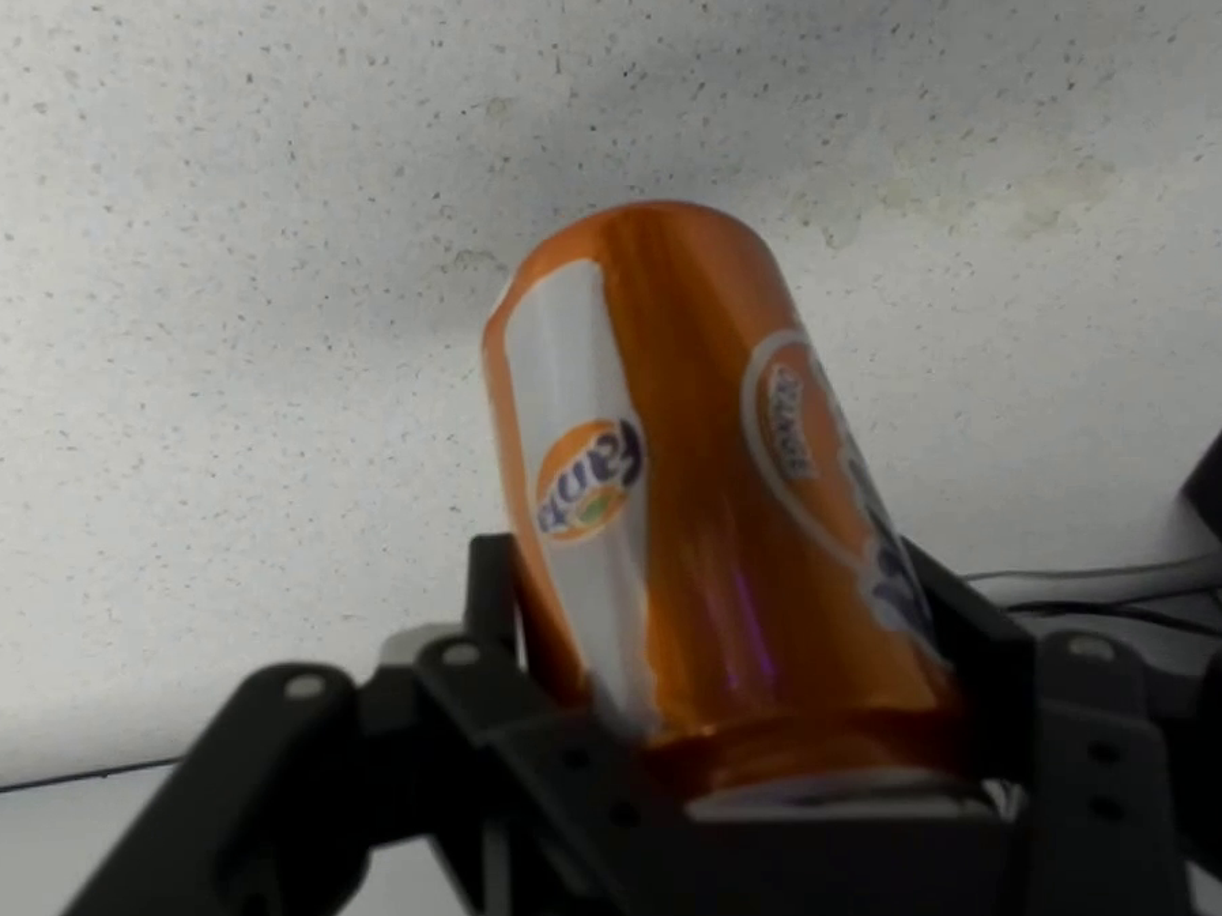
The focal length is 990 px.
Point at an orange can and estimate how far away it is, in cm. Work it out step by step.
Position in the image: (685, 448)
Edges: (523, 594), (863, 460)
Size in pixels = √((863 - 523)² + (594 - 460)²) = 365 px
Physical size ≈ 5.4 cm
Depth = focal length × physical size / size in pixels = 990 × 5.4 / 365 = 14.6 cm
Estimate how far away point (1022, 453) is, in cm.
53.0
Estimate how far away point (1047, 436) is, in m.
0.52
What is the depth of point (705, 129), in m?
0.35
